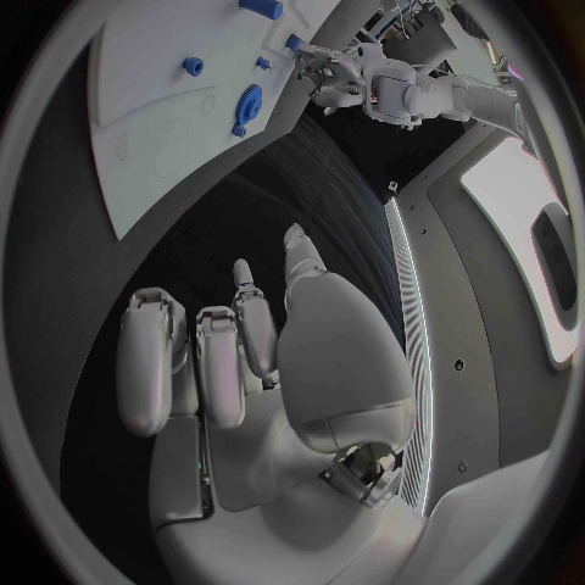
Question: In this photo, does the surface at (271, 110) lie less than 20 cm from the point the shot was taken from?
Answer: no

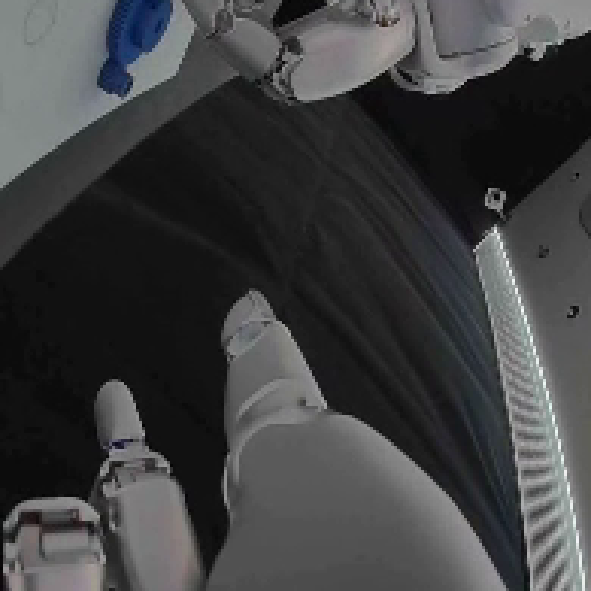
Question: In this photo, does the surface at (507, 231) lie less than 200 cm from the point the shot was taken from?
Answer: no

